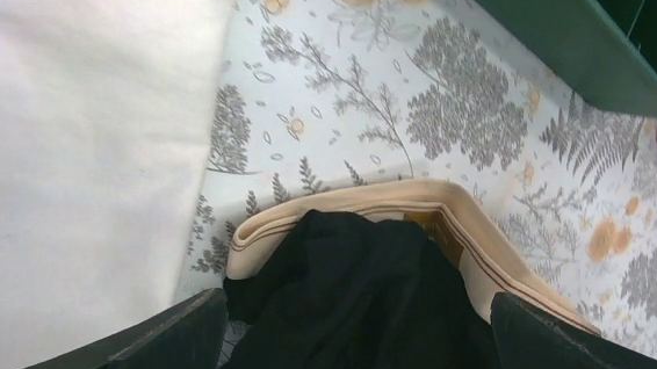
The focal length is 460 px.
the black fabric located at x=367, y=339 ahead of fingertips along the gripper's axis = 53 mm
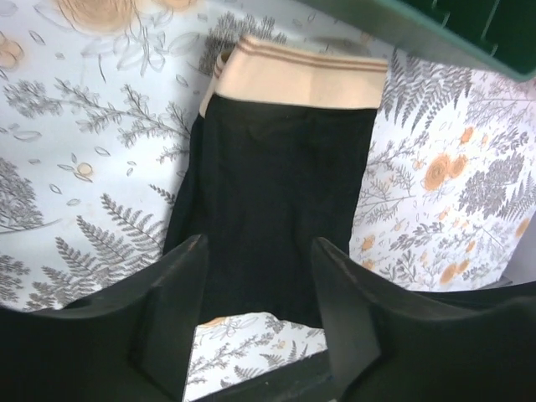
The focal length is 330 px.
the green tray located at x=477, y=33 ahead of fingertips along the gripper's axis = 143 mm
